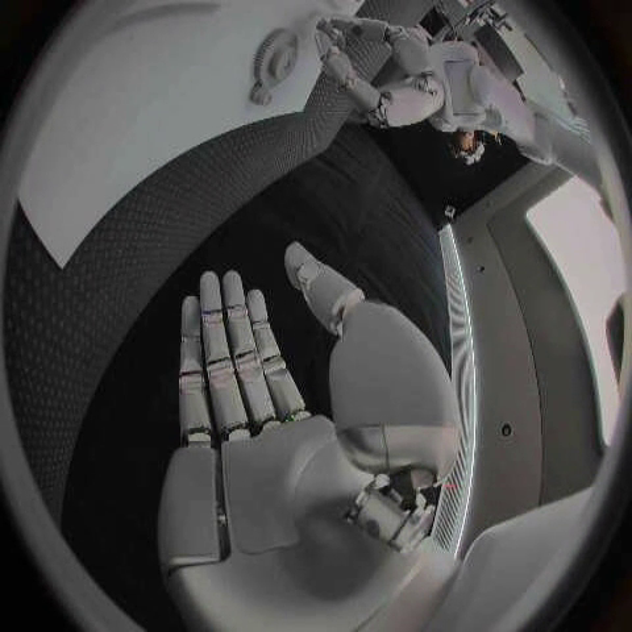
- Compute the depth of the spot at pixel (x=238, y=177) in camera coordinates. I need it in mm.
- about 244 millimeters
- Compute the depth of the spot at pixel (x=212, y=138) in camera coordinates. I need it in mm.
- about 138 millimeters
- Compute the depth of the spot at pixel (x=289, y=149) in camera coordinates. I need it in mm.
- about 342 millimeters
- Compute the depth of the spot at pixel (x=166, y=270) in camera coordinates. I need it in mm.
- about 203 millimeters
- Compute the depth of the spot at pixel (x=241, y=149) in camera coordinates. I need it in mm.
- about 199 millimeters
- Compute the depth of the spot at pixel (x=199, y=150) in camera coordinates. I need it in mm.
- about 134 millimeters
